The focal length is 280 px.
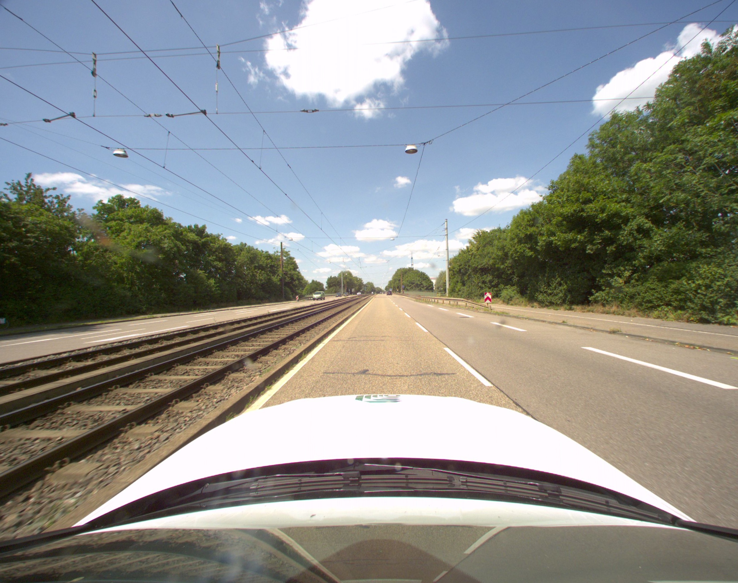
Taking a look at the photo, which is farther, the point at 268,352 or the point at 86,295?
the point at 86,295

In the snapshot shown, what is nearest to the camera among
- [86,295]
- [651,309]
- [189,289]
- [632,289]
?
[651,309]

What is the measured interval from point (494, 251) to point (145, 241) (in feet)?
111

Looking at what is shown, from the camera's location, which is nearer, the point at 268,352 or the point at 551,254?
the point at 268,352

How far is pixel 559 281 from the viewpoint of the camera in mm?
17496

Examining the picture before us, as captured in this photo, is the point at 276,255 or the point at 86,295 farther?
the point at 276,255

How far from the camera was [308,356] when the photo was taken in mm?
6398

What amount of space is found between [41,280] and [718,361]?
111ft

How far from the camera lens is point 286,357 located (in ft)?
18.7

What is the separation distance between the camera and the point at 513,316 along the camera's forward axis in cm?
1589

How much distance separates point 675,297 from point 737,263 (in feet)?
6.68

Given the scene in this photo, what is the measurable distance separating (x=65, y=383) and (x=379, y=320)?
11286 mm

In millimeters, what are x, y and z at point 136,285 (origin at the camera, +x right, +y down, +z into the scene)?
(-23603, -468, 27393)

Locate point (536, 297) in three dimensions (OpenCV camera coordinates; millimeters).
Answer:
(11448, 532, 19422)

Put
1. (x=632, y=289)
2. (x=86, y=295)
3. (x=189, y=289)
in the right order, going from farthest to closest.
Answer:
(x=189, y=289) → (x=86, y=295) → (x=632, y=289)

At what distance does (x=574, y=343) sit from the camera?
7.73 meters

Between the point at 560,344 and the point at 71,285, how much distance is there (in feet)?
106

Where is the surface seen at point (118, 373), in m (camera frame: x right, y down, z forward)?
(-4.88, 1.57, 5.26)

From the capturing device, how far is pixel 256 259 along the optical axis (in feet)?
157

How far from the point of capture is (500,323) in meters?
12.6

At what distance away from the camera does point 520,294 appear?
75.0 ft

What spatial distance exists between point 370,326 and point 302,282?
5485cm

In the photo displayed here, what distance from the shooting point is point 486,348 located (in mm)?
7086
